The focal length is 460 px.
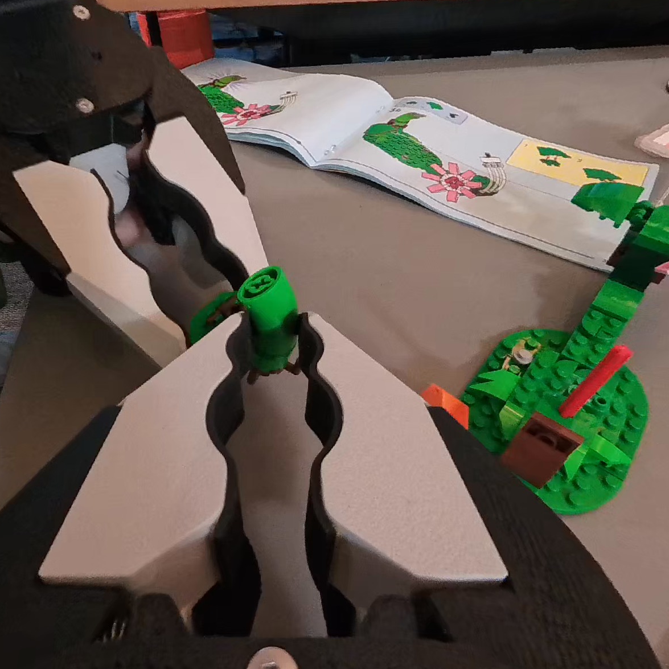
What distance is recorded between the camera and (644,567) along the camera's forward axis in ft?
0.551

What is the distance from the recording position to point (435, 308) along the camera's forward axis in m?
0.243

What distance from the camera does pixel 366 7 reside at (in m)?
0.434

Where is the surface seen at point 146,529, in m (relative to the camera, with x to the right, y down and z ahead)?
(-0.029, 0.030, 0.066)

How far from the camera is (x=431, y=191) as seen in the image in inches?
12.05

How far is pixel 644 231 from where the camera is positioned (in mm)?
226

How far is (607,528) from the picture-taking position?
0.575ft

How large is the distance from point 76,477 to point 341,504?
0.046 metres

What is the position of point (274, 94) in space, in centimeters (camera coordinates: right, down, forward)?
(-5.5, -19.6, 38.8)

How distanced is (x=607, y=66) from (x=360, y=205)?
0.326 meters

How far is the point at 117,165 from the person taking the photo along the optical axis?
0.186 m

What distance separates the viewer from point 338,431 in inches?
3.52

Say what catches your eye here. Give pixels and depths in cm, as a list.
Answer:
- red rod (599, 380): 14.7 cm
- green cone (267, 312): 13.0 cm
- open instruction booklet (381, 143): 33.1 cm

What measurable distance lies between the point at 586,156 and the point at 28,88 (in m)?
0.344
